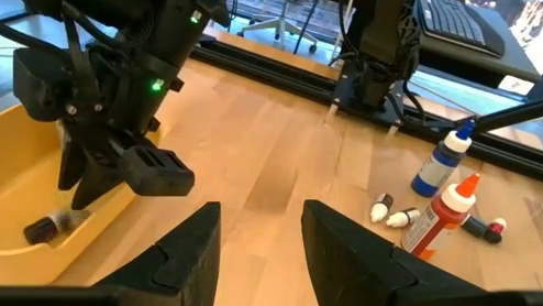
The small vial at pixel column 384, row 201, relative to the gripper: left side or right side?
right
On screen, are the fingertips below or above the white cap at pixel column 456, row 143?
below
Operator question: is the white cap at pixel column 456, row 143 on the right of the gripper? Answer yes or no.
yes
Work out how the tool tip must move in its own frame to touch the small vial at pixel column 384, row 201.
right 0.182 metres, down 0.152 metres, forward 0.306 metres
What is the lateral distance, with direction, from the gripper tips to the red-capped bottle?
right 0.207 metres
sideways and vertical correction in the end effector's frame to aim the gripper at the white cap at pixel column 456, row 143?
right 0.270 metres, down 0.081 metres
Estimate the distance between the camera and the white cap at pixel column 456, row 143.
0.441 metres
